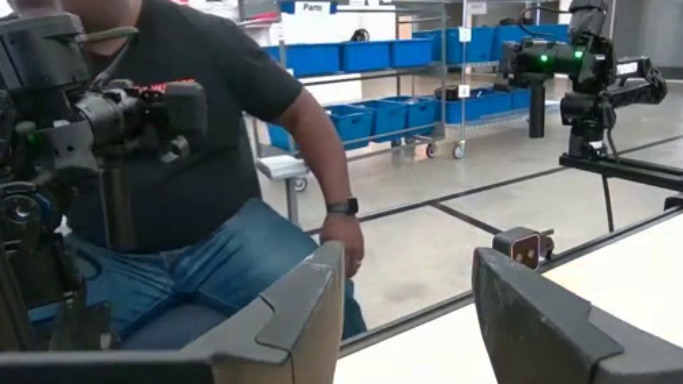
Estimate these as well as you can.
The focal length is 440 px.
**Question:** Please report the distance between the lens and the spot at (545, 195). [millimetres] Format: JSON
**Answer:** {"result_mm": 2638}

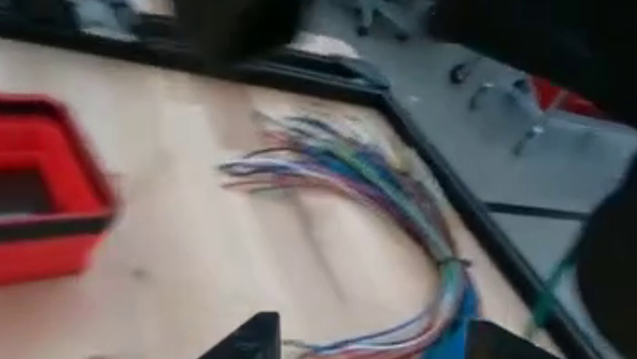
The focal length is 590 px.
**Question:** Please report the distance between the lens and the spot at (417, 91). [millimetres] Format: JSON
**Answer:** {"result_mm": 3174}

